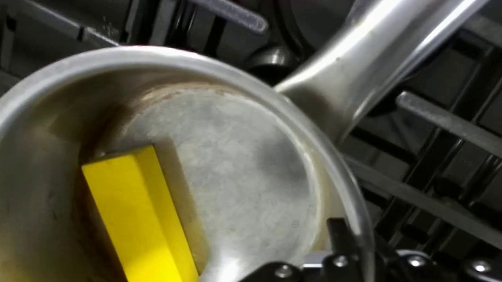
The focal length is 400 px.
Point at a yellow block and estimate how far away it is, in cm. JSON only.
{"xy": [139, 228], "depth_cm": 20.4}
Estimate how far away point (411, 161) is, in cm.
28.3
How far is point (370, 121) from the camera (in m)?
0.274
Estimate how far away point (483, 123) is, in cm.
26.8
